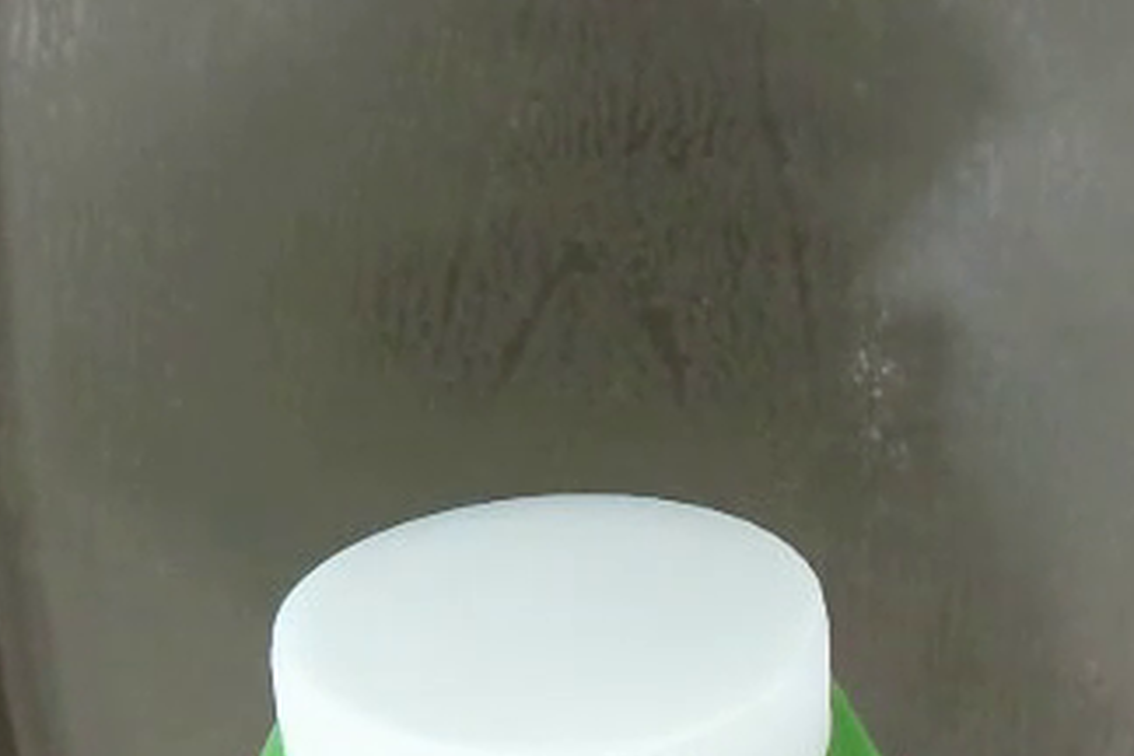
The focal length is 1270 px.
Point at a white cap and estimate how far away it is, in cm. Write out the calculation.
Position in the image: (533, 694)
Endpoints: (278, 696), (827, 696)
Size in pixels = 827 - 278 = 549 px
True size ≈ 5.4 cm
Distance = focal length · true size / size in pixels = 1270 · 5.4 / 549 = 12.5 cm
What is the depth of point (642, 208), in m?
0.19
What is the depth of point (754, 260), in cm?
19.2
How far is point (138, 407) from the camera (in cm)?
20.6
